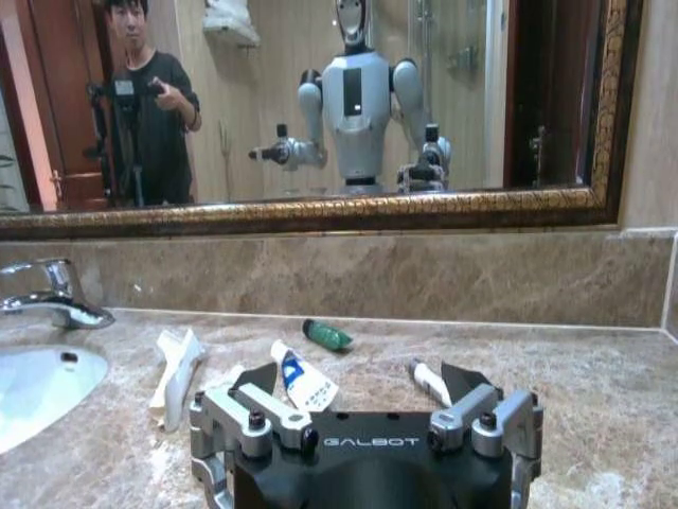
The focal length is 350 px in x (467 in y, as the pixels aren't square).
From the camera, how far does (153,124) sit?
163.9 centimetres

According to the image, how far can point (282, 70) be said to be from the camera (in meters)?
3.05

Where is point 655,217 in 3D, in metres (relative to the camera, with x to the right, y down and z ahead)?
(0.483, -0.051, 0.530)

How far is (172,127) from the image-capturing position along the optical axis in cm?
170.0

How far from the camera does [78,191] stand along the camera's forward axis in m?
2.30

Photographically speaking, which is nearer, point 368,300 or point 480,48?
point 368,300

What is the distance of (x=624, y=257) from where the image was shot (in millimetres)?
545

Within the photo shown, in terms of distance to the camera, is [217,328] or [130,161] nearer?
[217,328]

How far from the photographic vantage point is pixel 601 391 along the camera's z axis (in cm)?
44.8

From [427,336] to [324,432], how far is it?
1.607 ft

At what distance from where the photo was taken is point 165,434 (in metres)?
0.44

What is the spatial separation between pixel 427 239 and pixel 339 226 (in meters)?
0.16

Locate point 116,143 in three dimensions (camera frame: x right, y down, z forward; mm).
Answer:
(-1083, -423, 1622)

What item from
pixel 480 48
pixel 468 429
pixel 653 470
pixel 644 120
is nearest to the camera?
pixel 468 429

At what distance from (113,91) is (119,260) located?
3.657 ft

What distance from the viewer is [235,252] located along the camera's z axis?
0.71 metres

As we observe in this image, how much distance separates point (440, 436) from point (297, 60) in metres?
3.23

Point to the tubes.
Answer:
(306, 383)
